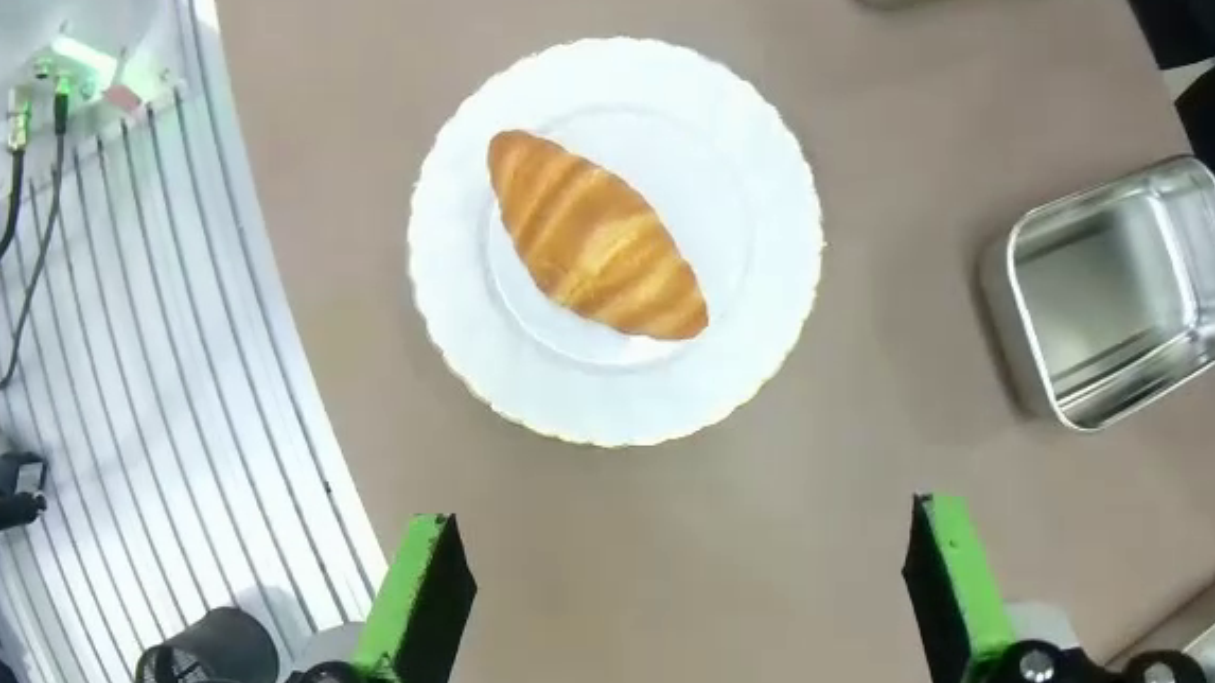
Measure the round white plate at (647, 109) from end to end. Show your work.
Actual size ≈ 22.2 cm
Endpoints: (410, 241), (821, 241)
Size in the image = 821 - 410 = 411 px
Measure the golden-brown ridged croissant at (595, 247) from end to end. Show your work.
Actual size ≈ 12.6 cm
Endpoints: (519, 132), (654, 335)
Size in the image = √((654 - 519)² + (335 - 132)²) = 244 px
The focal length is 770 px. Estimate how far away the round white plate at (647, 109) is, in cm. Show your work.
Distance = focal length × actual size / size in the image = 770 × 22.2 / 411 = 41.6 cm
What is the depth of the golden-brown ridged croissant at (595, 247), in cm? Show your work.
Distance = focal length × actual size / size in the image = 770 × 12.6 / 244 = 39.8 cm
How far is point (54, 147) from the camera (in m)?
0.512
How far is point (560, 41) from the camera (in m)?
0.412
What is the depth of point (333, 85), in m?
0.403
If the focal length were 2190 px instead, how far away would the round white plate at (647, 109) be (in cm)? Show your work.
Distance = focal length × actual size / size in the image = 2190 × 22.2 / 411 = 118.3 cm
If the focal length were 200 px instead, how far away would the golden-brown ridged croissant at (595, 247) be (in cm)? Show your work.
Distance = focal length × actual size / size in the image = 200 × 12.6 / 244 = 10.3 cm
